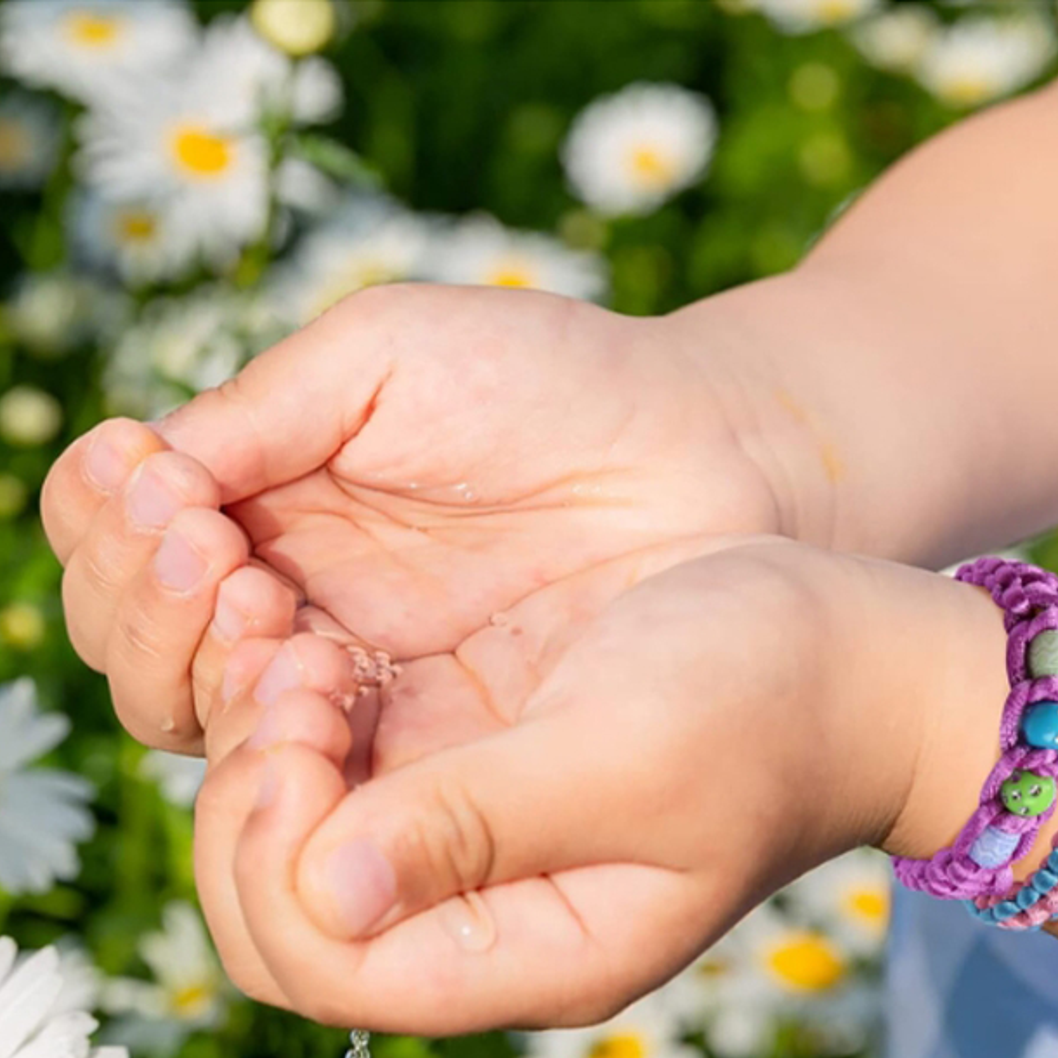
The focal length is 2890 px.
How far off is the purple braided bracelet near [1020, 732] from whoever took this picture? Roughly is fine.
around 40 cm
